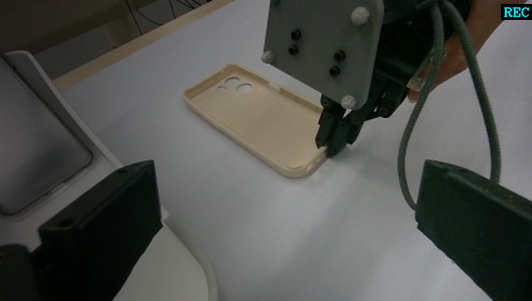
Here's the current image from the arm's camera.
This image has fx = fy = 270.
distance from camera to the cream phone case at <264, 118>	27 cm
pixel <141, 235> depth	8 cm
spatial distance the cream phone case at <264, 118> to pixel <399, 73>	15 cm
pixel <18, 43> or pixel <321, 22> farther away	pixel <18, 43>
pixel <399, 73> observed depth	13 cm
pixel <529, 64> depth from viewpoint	28 cm
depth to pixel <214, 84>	32 cm
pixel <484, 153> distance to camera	21 cm
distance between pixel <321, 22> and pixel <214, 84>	23 cm
